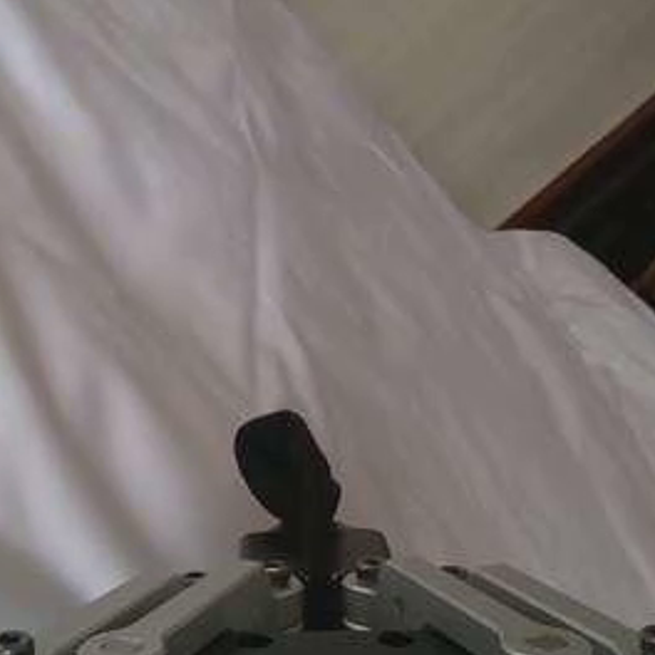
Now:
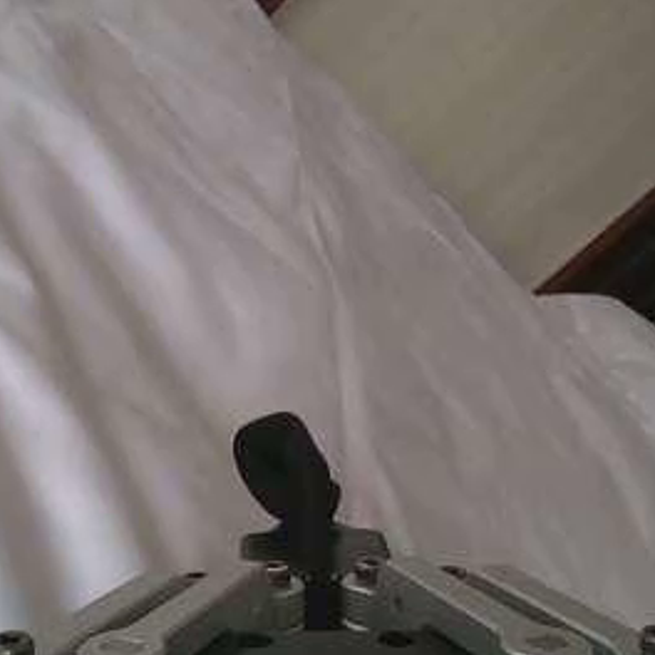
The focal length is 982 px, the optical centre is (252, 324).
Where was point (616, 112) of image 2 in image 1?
[572, 58]
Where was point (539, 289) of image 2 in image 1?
[492, 228]
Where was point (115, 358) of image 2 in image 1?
[12, 196]
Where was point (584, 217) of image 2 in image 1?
[538, 162]
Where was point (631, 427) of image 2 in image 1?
[568, 349]
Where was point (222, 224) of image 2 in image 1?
[143, 97]
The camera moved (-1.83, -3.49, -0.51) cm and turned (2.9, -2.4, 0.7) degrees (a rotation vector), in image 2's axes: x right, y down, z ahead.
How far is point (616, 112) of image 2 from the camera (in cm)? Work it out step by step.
In image 1: (572, 58)
Lens distortion: small
Corrected for the turn = (572, 58) rotated by (-2.9, 2.4, -0.7) degrees = (611, 103)
Disparity in y = 103 - 112 = -9 px, too small to triangulate
Estimated depth ≈ 356.0 cm
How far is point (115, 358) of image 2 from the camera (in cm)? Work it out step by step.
In image 1: (12, 196)
Lens distortion: small
Corrected for the turn = (12, 196) rotated by (-2.9, 2.4, -0.7) degrees = (55, 250)
Disparity in y = 250 - 358 = -108 px
Pixels from centre = 250 - 324 = -74 px
Depth = (focal length × move down - pixels from centre × move ahead) / disparity = (982 × (-3.49) - (-74) × (-0.51)) / (-108) = (-3427.18 - 37.74) / (-108) = -3464.92 / (-108) = 32.1 cm
